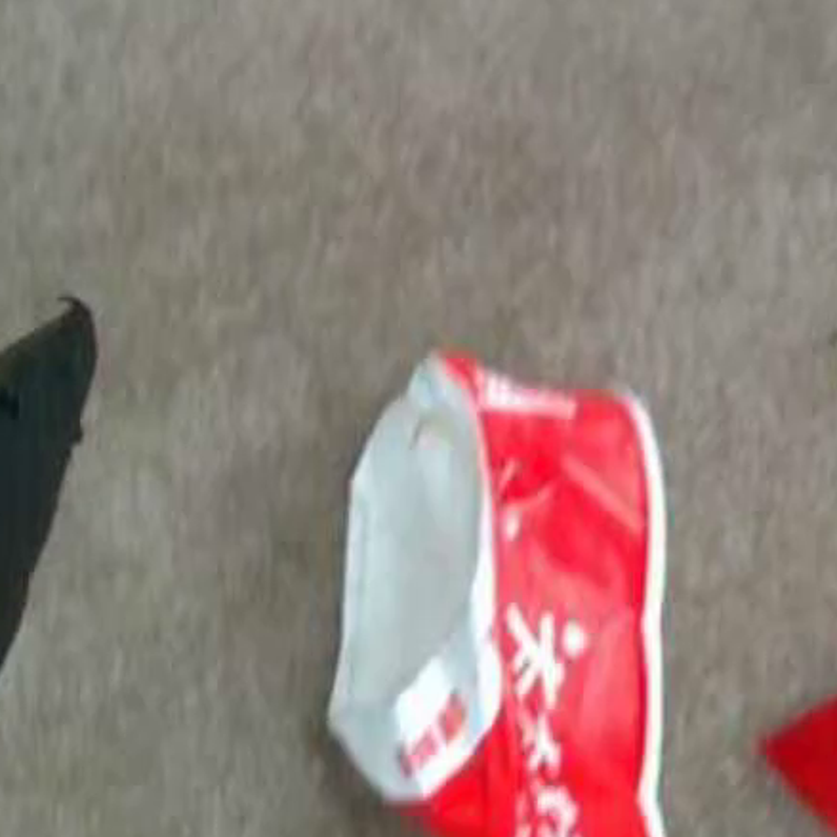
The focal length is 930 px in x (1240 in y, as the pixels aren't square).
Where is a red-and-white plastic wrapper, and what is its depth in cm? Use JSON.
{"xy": [498, 664], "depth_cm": 24.8}
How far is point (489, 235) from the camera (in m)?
0.39
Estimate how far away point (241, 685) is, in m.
0.30
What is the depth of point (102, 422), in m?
0.32
